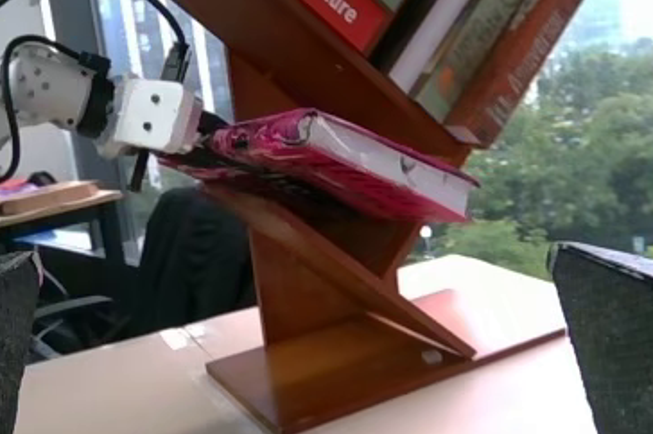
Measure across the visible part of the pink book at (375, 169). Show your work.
True size ≈ 18.0 cm
Edge pixels: (211, 135), (471, 190)
Apparent size = sqrt((471 - 211)^2 + (190 - 135)^2) = 266 px
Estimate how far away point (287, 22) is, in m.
0.475
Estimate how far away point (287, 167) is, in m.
0.467
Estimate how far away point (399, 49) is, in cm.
49.7
